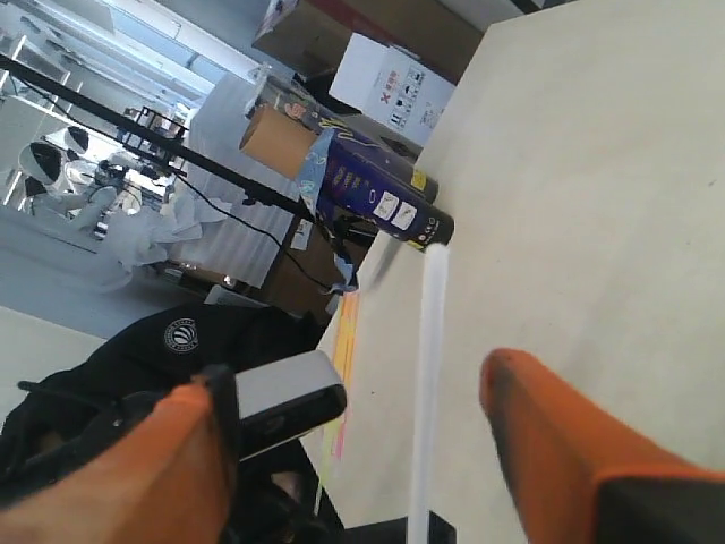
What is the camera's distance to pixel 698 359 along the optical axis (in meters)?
0.387

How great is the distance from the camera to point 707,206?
1.420 ft

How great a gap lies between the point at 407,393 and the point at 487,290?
5.87 inches

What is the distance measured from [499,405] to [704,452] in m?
0.332

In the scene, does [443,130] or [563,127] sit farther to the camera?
[443,130]

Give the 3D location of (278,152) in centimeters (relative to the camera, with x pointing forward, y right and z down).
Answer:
(68.6, -10.1, -11.7)

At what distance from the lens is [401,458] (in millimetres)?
589

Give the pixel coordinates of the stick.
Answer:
(428, 374)

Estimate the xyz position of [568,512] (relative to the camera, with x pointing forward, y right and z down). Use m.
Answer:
(0.078, 0.029, 0.037)

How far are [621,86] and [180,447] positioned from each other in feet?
1.969

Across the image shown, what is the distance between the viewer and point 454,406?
1.828 feet

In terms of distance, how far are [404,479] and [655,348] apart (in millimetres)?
281

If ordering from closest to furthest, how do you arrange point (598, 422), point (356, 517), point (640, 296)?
point (598, 422)
point (640, 296)
point (356, 517)

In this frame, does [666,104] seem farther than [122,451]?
Yes

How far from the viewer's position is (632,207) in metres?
0.490

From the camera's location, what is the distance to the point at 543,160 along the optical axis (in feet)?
2.035

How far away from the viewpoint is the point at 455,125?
833 mm

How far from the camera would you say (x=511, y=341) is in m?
0.534
